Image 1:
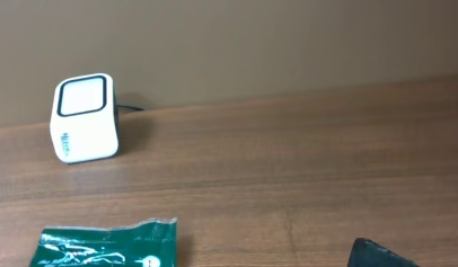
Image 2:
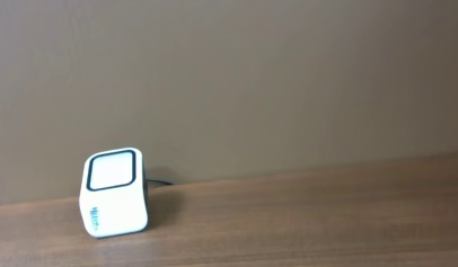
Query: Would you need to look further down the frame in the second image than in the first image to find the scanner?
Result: Yes.
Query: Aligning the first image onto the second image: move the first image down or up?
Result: Down.
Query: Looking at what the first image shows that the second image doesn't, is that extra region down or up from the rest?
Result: Down.
